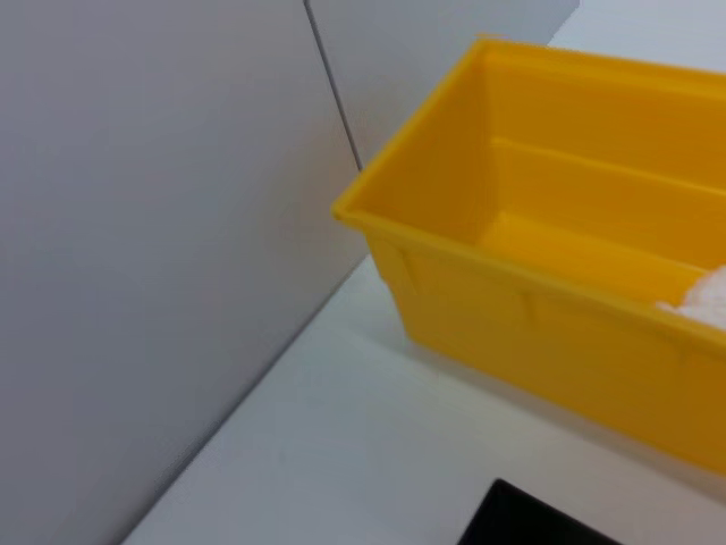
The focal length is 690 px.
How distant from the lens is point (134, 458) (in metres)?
0.364

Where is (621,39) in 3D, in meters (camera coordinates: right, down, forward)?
(0.214, -0.191, 0.564)

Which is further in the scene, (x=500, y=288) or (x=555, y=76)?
(x=555, y=76)

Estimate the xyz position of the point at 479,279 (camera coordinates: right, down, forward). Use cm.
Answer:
(5.4, 0.2, 30.4)

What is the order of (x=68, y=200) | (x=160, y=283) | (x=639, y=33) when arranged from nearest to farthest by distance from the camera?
1. (x=68, y=200)
2. (x=160, y=283)
3. (x=639, y=33)

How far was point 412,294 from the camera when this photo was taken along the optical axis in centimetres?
35.9

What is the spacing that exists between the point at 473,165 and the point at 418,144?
0.215 feet

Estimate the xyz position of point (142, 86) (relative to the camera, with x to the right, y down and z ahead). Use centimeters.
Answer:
(-9.1, -8.1, 29.7)

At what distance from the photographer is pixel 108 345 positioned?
32.7 centimetres

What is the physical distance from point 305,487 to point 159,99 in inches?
8.32

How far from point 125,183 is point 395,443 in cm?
19.4

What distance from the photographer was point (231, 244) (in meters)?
0.369

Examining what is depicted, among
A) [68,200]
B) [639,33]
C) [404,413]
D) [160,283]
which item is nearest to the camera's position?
[68,200]

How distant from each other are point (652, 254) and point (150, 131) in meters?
0.288

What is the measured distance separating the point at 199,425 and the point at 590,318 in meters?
0.228

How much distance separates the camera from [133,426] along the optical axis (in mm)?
356

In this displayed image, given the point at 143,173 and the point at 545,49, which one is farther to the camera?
the point at 545,49

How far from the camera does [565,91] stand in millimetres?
368

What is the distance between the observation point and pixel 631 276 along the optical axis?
0.408 meters

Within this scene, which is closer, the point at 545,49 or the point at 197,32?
the point at 197,32

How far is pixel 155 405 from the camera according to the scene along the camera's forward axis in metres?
0.364

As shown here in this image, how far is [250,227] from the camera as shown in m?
0.375

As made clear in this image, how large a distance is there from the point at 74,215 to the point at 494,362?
219 mm
